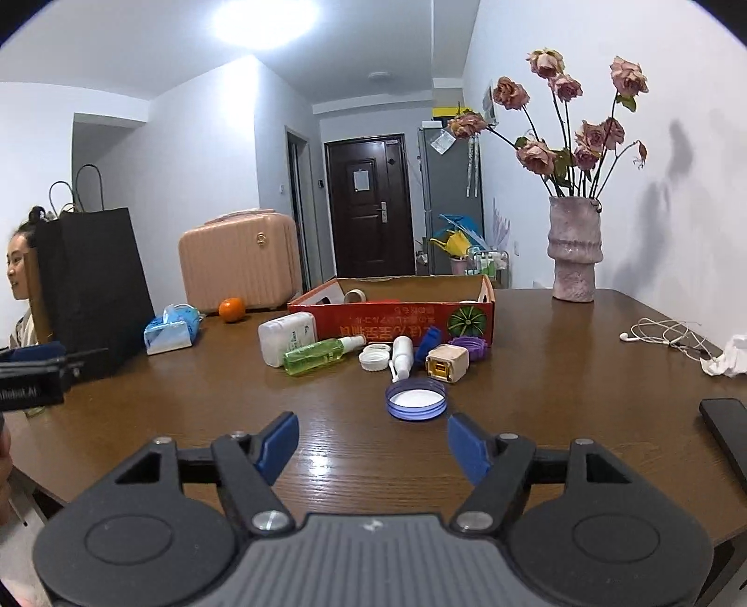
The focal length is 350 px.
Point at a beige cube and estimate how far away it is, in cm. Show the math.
Location: (446, 363)
Edge pixels: (426, 357), (468, 368)
Span in the image = √((468 - 426)² + (368 - 357)²) = 43 px
True span ≈ 5.5 cm
Depth = focal length × true span / span in the image = 350 × 5.5 / 43 = 44.8 cm
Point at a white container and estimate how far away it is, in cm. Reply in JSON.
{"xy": [286, 337], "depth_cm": 49.4}
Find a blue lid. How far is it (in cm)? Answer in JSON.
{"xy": [416, 398], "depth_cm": 38.2}
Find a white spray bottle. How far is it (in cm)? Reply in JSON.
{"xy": [402, 357], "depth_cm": 44.2}
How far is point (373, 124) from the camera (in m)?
4.36
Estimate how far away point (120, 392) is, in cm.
45.1
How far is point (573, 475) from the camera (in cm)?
7.2
